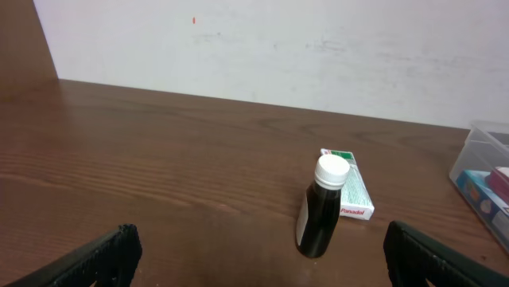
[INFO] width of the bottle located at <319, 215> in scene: 3.6 cm
